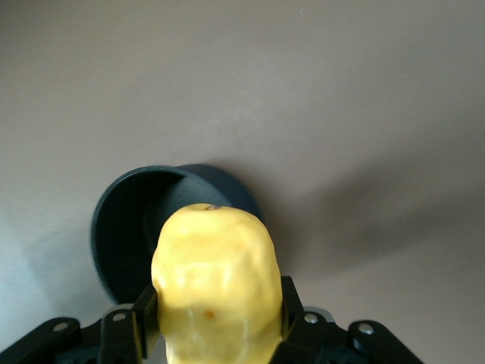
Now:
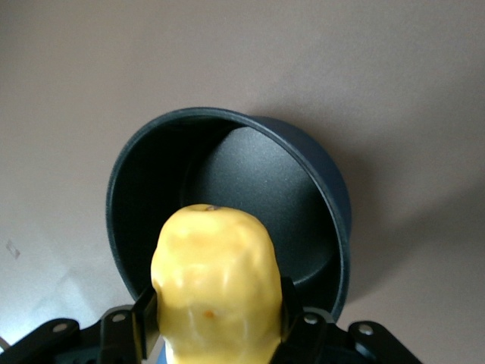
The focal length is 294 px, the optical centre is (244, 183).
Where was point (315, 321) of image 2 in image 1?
on the gripper
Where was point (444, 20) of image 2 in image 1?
[333, 137]
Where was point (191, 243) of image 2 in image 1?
moved
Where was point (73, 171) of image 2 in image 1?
[49, 172]
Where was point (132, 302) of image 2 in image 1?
[85, 289]
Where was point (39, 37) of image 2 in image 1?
[38, 55]
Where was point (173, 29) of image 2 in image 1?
[160, 87]
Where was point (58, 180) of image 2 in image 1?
[31, 176]
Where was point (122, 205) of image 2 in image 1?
[104, 218]
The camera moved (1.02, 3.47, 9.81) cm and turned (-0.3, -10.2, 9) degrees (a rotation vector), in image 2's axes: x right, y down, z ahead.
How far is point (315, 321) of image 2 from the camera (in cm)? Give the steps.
Match in image 1: it moves with the camera, so can't triangulate
Depth by eye ≈ 11.1 cm
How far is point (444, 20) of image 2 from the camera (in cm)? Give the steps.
Match in image 1: (333, 137)
Lens distortion: small
Without the rotation = (333, 137) rotated by (0.3, 10.2, -9) degrees = (385, 113)
Disparity in y = 113 - 20 = 93 px
Pixels from centre = 113 - 183 = -70 px
Depth = (focal length * move down - pixels from centre * move ahead) / disparity = (294 * 3.47 - (-70) * 9.81) / 93 = (1020.18 - (-686.7)) / 93 = 1706.88 / 93 = 18.4 cm
